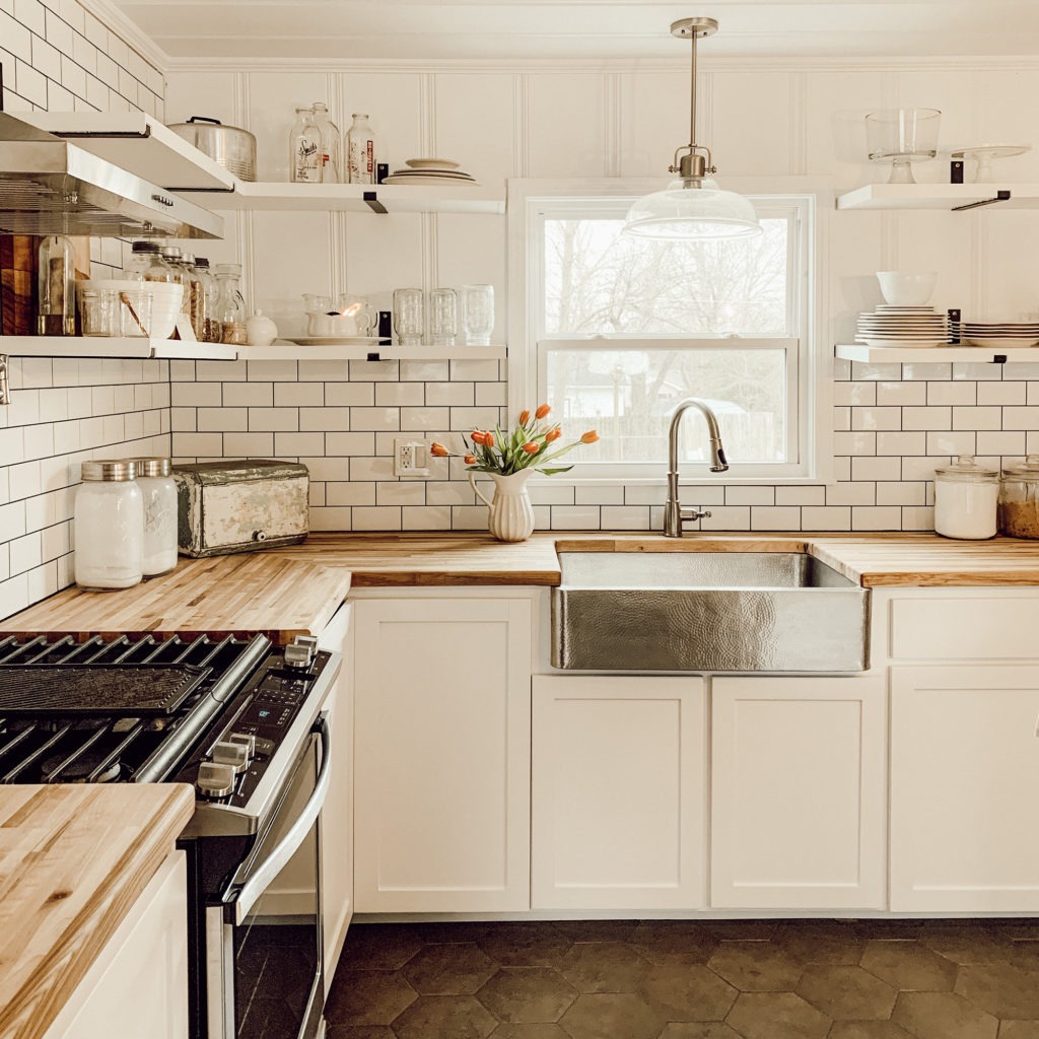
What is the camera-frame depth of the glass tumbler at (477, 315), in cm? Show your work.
Edges: (477, 285), (477, 346)
Real span across the view ~ 17.7 cm
Span in the image = 346 - 285 = 61 px
Focal length ~ 1110 px
Distance from the camera = focal length * real span / span in the image = 1110 * 17.7 / 61 = 322.1 cm
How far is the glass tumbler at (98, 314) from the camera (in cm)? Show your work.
Edges: (98, 289), (99, 336)
Real span across the view ~ 9.5 cm
Span in the image = sqrt((99 - 98)**2 + (336 - 289)**2) = 47 px
Distance from the camera = focal length * real span / span in the image = 1110 * 9.5 / 47 = 224.4 cm
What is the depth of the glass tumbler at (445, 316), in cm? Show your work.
Edges: (443, 288), (443, 345)
Real span across the view ~ 16.9 cm
Span in the image = 345 - 288 = 57 px
Distance from the camera = focal length * real span / span in the image = 1110 * 16.9 / 57 = 329.1 cm
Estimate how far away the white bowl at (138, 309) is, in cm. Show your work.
Edges: (80, 302), (182, 307)
Real span across the view ~ 21.6 cm
Span in the image = sqrt((182 - 80)**2 + (307 - 302)**2) = 102 px
Distance from the camera = focal length * real span / span in the image = 1110 * 21.6 / 102 = 235.1 cm
